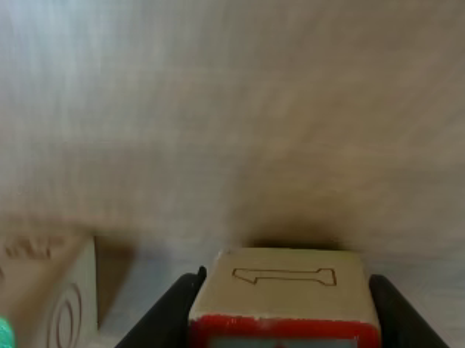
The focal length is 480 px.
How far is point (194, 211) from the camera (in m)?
0.107
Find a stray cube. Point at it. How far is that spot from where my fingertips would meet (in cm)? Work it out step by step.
Where the fingertips would meet: pixel (283, 298), depth ≈ 9.5 cm
Stray cube: pixel (284, 332), depth ≈ 7.1 cm
Forward = object depth - fingertip depth = 7.1 - 9.5 = -2.4 cm
Right of the fingertips ≈ 0.0 cm
Down from the fingertips ≈ -0.3 cm
Total distance = √(forward² + right² + down²) = √((-2.4)² + 0.0² + (-0.3)²) = 2.4 cm
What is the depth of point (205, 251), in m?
0.109
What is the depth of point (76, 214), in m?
0.111
